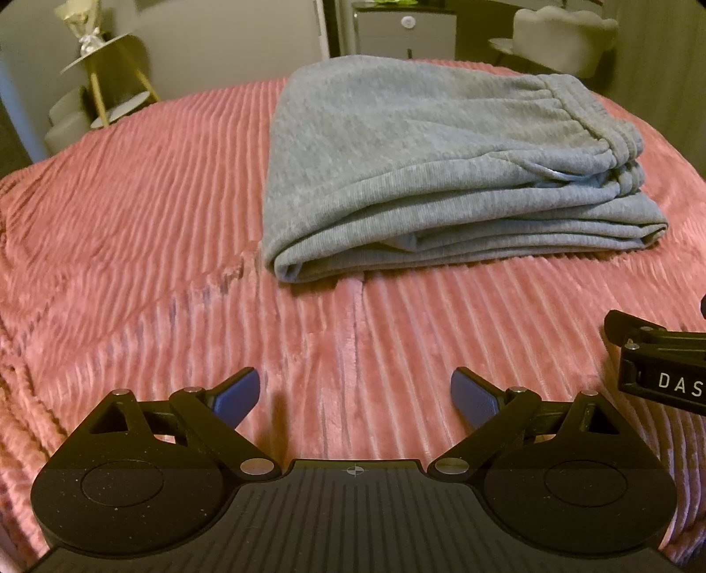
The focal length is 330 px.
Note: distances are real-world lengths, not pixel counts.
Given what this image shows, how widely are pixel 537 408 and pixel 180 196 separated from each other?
31.1 centimetres

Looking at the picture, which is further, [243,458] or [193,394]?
[193,394]

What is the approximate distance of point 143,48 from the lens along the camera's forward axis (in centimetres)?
116.1

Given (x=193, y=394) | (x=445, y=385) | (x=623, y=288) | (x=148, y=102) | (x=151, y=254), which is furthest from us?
(x=148, y=102)

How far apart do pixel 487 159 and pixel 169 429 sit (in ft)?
0.620

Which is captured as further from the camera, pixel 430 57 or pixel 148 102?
pixel 148 102

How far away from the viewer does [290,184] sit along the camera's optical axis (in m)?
0.207

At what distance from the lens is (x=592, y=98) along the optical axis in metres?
0.213

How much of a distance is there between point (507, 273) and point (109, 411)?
21.2 cm

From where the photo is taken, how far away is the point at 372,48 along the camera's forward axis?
106.9cm

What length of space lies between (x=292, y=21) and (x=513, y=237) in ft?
5.762

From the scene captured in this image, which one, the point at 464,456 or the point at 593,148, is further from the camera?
the point at 593,148

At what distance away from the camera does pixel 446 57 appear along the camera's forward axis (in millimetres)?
1088

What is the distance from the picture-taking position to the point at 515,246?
0.191 metres

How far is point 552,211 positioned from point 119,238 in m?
0.352

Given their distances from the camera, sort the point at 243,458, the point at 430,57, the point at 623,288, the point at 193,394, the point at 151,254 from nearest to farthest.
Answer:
the point at 243,458
the point at 193,394
the point at 623,288
the point at 151,254
the point at 430,57

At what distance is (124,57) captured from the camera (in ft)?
3.652

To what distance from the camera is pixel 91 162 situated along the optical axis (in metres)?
0.368

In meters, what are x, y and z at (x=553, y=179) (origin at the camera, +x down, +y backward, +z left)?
(-0.071, -0.173, -0.122)

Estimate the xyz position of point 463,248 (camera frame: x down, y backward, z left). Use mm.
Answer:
(-27, -189, -62)

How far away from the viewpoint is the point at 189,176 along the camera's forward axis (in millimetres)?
288

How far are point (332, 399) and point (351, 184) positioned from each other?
0.113 metres

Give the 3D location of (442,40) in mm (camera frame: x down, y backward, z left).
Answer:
(-1023, -1021, -341)
